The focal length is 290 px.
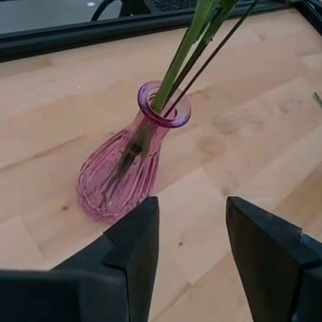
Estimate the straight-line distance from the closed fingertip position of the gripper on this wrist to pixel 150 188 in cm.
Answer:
15.9

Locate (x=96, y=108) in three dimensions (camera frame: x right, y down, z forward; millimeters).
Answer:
(-74, -60, 333)

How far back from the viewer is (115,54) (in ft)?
1.252

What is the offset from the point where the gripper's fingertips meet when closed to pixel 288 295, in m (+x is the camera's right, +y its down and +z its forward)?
(0.016, 0.009, -0.047)

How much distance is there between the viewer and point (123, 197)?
25.0 centimetres

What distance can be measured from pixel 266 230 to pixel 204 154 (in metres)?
0.291

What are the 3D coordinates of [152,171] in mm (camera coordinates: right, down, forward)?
(-7, 8, 239)

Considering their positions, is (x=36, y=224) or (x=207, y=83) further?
(x=207, y=83)

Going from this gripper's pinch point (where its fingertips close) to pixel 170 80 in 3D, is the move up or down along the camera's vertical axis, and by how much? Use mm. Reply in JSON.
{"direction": "up", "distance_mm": 66}

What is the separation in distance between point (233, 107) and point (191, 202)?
0.179 meters

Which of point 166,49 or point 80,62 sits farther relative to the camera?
point 166,49

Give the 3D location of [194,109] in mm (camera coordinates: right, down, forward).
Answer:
(46, -70, 394)

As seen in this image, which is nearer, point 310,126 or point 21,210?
point 21,210

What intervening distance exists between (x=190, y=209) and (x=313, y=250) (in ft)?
0.847

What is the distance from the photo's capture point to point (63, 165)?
0.288m

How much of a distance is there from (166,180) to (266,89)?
0.269 metres

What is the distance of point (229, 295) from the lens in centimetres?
29.0

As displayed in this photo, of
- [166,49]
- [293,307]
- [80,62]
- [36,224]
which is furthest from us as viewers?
[166,49]

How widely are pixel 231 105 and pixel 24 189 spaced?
0.982ft

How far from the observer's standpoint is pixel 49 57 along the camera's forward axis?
34.0cm

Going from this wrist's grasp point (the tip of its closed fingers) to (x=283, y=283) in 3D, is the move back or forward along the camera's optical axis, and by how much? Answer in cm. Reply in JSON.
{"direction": "back", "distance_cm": 4.5}

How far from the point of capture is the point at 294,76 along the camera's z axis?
53.6 centimetres

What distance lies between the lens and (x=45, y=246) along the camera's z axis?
9.80 inches

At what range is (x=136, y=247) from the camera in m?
0.068

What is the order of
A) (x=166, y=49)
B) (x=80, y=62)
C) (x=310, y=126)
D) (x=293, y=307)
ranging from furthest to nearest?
(x=310, y=126) → (x=166, y=49) → (x=80, y=62) → (x=293, y=307)

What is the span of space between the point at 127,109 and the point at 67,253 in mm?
177

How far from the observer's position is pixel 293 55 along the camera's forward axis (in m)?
0.571
